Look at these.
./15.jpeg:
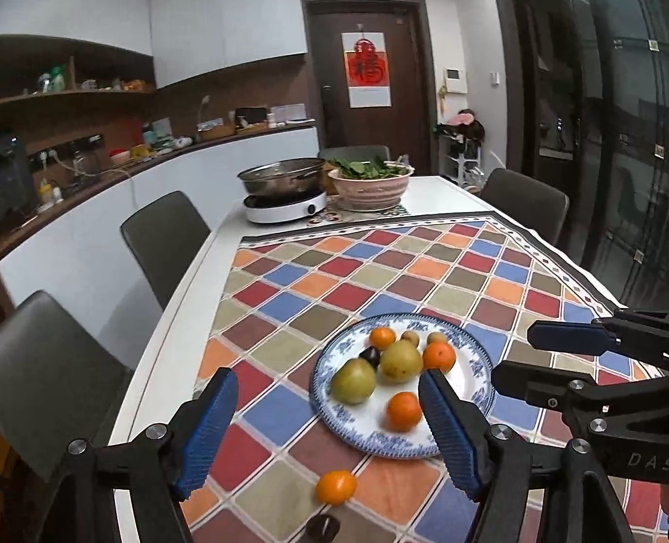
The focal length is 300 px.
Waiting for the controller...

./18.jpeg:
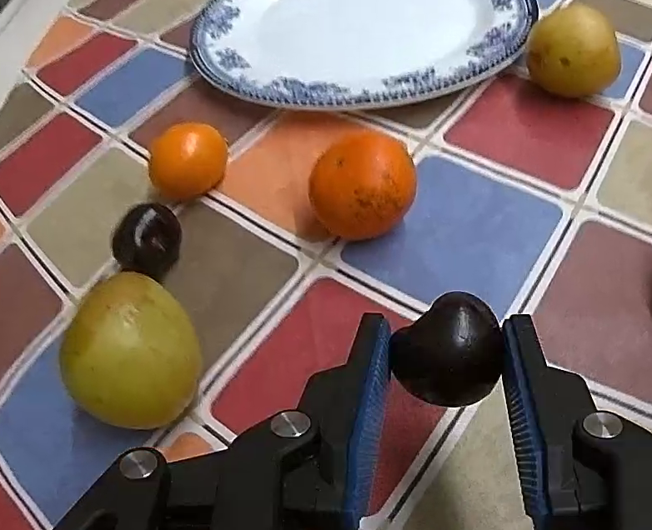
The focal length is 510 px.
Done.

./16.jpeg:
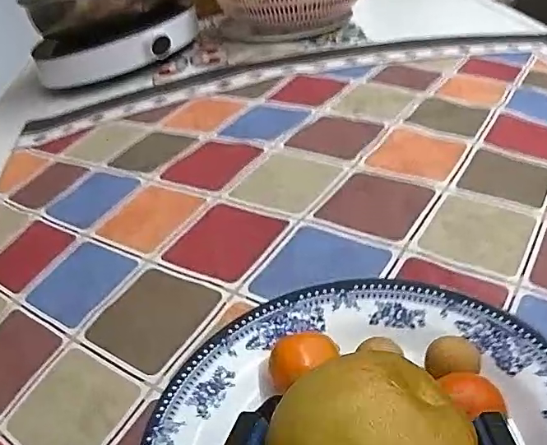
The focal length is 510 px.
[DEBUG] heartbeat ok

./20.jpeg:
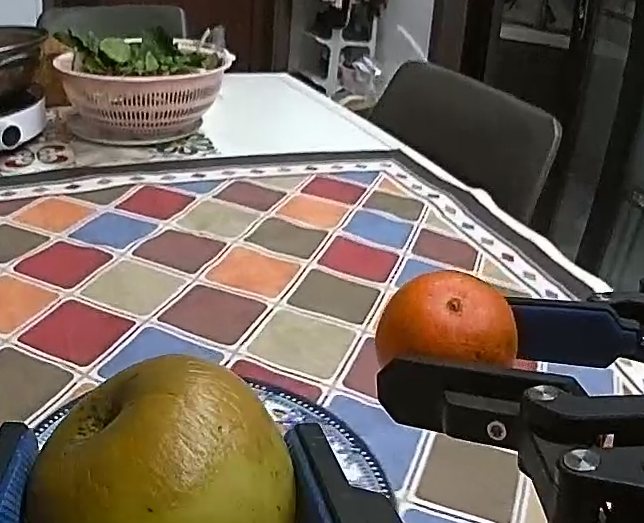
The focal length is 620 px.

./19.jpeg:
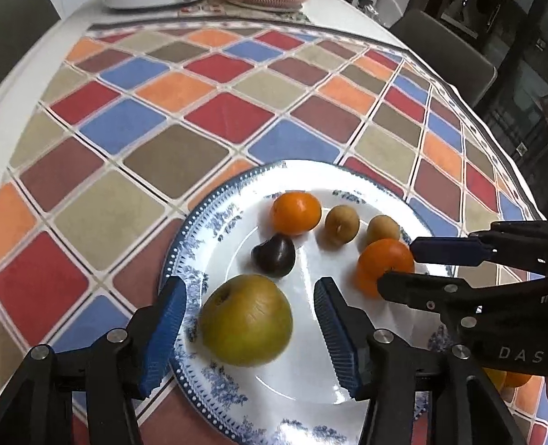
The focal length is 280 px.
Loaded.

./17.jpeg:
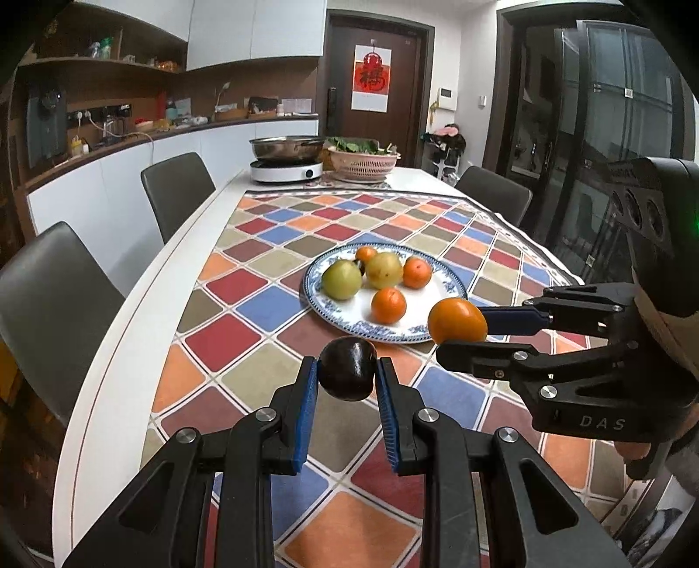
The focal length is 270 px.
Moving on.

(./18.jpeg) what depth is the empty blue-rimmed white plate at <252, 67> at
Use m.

0.267

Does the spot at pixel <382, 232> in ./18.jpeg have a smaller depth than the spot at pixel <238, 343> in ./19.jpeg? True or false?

false

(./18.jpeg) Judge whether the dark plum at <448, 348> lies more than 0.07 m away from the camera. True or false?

true

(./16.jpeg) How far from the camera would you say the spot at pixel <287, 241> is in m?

0.335

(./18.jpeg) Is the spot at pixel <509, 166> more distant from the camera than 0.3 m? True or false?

false

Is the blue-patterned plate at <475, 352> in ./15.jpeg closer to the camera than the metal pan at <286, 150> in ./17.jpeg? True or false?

true

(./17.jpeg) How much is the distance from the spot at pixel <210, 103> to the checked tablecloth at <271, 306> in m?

2.247

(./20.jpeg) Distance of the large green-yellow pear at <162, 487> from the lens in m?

0.080

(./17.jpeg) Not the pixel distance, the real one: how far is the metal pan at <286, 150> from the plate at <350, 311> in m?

0.646

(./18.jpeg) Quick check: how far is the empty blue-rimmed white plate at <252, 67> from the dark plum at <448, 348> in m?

0.212

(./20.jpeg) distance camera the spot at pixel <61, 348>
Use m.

0.413

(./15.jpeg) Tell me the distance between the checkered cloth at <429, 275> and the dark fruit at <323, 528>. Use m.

0.446

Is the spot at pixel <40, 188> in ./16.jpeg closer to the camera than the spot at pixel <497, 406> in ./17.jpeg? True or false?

false

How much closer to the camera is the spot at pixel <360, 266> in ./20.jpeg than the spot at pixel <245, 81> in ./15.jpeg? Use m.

1.207

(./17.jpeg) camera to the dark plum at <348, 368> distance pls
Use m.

0.108

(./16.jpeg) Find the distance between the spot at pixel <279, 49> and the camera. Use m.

0.641

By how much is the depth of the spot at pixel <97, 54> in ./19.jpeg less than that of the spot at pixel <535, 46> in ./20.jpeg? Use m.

1.879

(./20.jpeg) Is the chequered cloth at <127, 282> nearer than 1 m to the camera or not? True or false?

true

